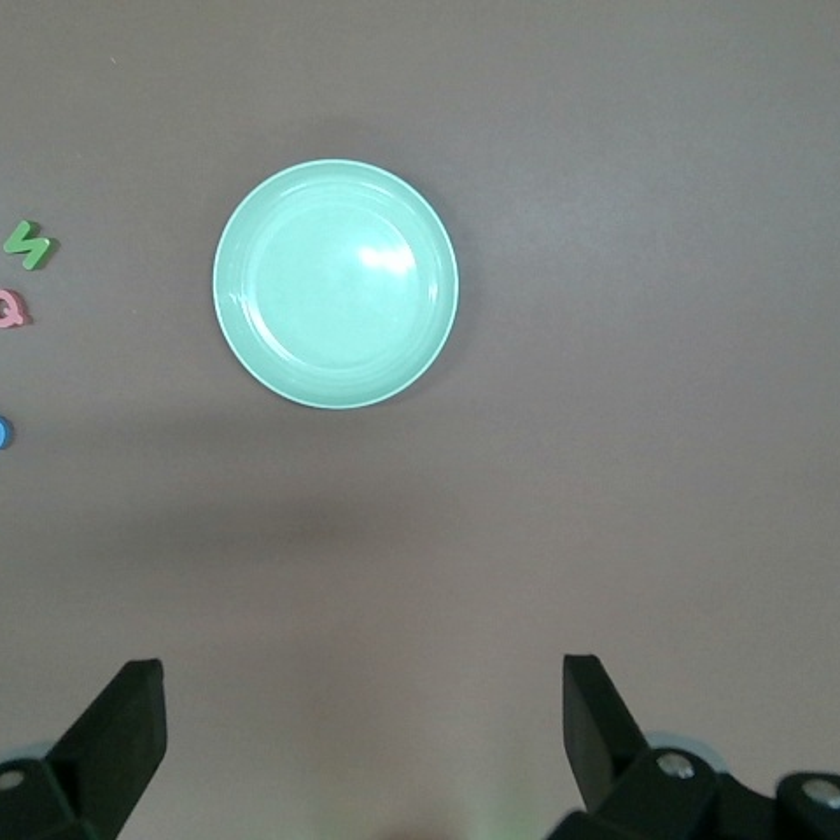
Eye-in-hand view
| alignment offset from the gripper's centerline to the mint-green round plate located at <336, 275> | 4.5 cm to the left, 13.5 cm up. |
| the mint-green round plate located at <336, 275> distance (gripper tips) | 44.4 cm. |
